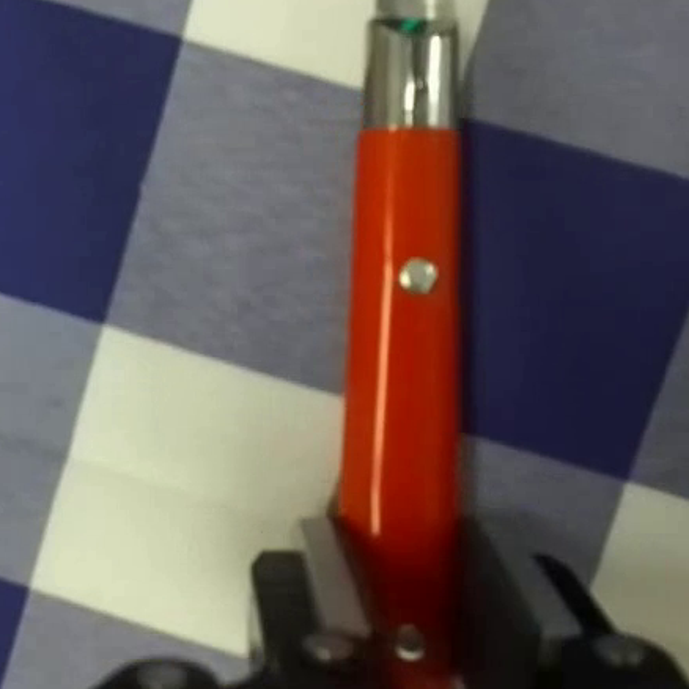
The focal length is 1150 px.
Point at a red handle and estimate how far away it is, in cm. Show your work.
Location: (400, 425)
Opposite edges: (343, 430), (458, 432)
Size in pixels = √((458 − 343)² + (432 − 430)²) = 115 px
True size ≈ 1.6 cm
Depth = focal length × true size / size in pixels = 1150 × 1.6 / 115 = 16.0 cm
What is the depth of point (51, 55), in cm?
17.1
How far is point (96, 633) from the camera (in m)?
0.18
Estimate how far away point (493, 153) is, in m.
0.17
